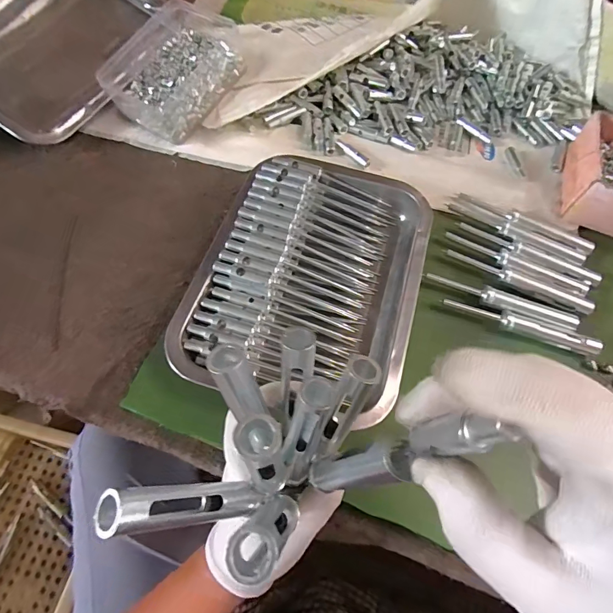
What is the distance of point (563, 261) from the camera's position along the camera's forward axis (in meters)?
0.404

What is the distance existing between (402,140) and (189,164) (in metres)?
0.253

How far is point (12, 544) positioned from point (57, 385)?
2.100ft

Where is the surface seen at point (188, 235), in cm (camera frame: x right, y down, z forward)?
(-12.3, -7.4, 41.7)

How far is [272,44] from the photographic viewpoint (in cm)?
50.0

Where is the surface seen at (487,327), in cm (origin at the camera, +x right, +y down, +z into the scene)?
(17.2, 2.0, 37.7)

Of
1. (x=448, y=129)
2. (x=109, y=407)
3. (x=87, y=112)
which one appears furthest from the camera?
(x=448, y=129)

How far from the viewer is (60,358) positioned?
0.338 metres

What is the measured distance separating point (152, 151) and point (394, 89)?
0.303 m

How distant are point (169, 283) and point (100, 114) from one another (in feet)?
0.781

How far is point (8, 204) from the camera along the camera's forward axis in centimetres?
41.1

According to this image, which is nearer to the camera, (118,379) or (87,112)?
(118,379)

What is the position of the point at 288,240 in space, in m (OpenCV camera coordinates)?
(-0.017, -0.060, 0.361)

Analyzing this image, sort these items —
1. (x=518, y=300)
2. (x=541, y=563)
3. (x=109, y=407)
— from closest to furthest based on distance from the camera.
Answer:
1. (x=541, y=563)
2. (x=109, y=407)
3. (x=518, y=300)

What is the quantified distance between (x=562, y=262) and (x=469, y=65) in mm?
300

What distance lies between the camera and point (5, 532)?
74.0cm

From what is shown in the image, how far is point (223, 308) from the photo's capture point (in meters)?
0.333

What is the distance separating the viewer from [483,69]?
521mm

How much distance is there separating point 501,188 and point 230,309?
345mm

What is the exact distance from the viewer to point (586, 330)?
377mm

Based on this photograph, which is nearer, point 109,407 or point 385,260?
point 109,407

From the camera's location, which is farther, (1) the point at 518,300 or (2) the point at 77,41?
(2) the point at 77,41

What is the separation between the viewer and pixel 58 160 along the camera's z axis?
0.445 meters
